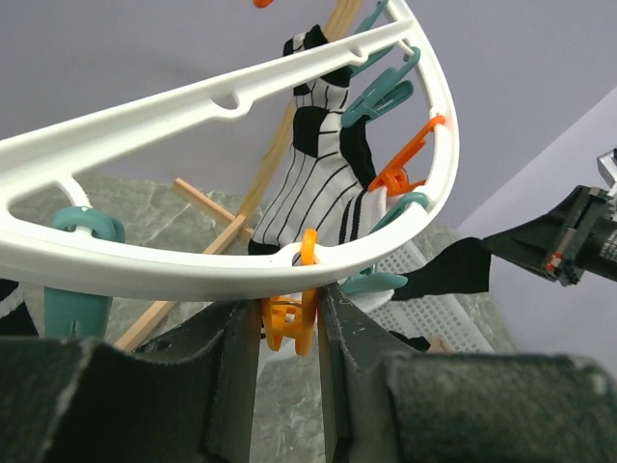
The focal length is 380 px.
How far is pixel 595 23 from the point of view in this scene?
2.040 feet

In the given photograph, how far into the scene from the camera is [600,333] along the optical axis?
2.365 feet

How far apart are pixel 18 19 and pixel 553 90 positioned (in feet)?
2.816

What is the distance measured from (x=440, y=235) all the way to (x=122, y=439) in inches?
39.81

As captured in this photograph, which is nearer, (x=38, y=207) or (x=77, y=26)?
(x=77, y=26)

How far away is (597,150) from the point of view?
0.762m

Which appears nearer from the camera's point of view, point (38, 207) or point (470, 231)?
point (38, 207)

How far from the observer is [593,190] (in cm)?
37.7

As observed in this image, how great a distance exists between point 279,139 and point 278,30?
0.480 feet

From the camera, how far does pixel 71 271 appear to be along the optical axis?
86 millimetres

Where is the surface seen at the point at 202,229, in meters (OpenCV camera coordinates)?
(-0.178, -0.008, 0.645)

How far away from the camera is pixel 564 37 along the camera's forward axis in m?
0.629

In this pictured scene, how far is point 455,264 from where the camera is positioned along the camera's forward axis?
0.477 meters

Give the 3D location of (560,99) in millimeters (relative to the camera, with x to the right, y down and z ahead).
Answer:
(503, -266, 741)

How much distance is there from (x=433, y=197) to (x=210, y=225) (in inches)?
21.12

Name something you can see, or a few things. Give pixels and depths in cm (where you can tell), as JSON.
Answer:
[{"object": "hanger", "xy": [193, 265]}, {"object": "striped sock", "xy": [318, 164]}, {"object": "orange clip", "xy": [289, 328], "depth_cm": 14.6}]

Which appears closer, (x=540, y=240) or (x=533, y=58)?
(x=540, y=240)

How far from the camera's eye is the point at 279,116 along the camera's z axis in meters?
0.620
